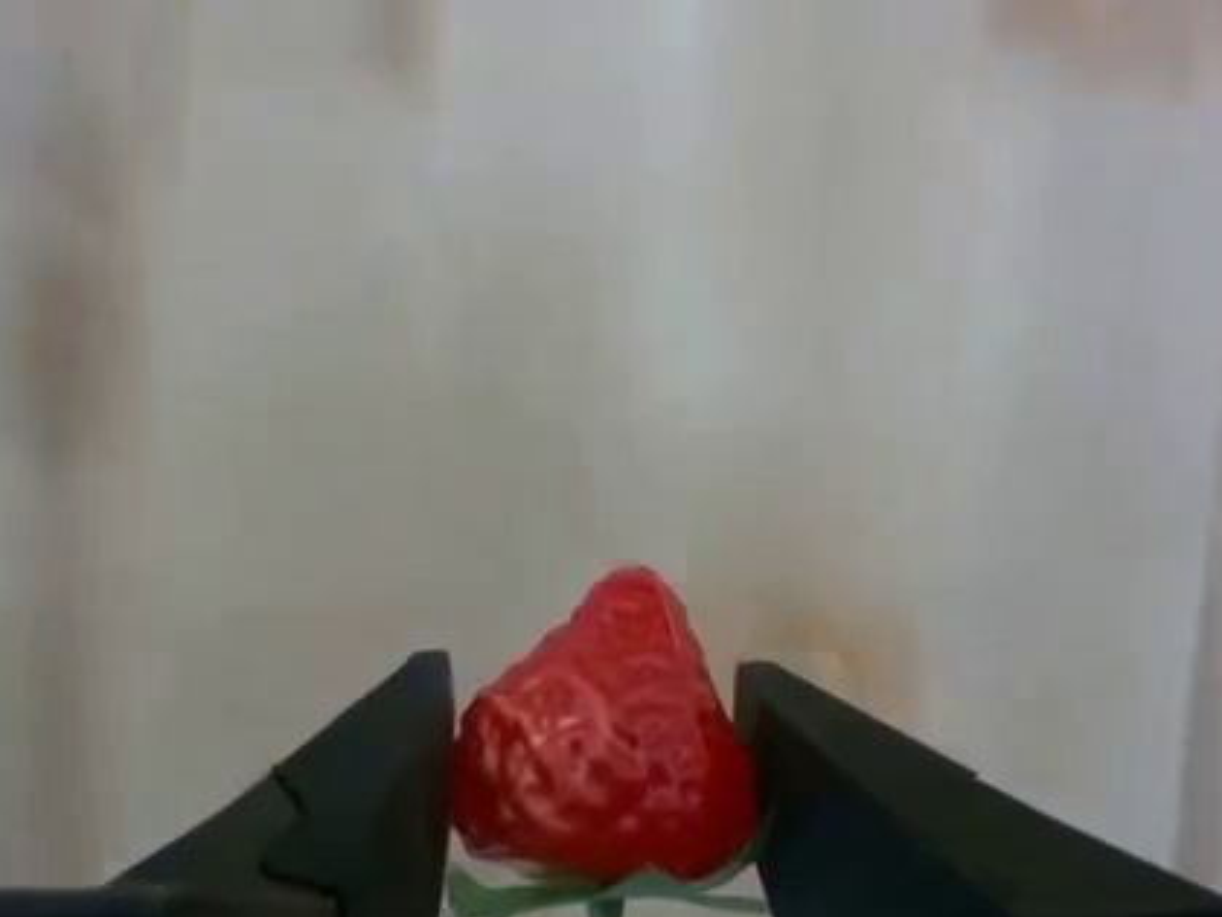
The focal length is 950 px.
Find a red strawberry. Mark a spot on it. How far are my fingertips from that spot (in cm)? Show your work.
Where the fingertips would meet: at (595, 697), depth: about 11.0 cm
Red strawberry: at (606, 790), depth: about 8.9 cm
Forward = object depth - fingertip depth = 8.9 - 11.0 = -2.1 cm
Right of the fingertips: about -0.1 cm
Down from the fingertips: about 0.5 cm
Total distance = sqrt(forward^2 + right^2 + down^2) = sqrt((-2.1)^2 + (-0.1)^2 + 0.5^2) = 2.2 cm
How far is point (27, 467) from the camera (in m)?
0.156
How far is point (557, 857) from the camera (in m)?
0.089
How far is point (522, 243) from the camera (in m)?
0.151
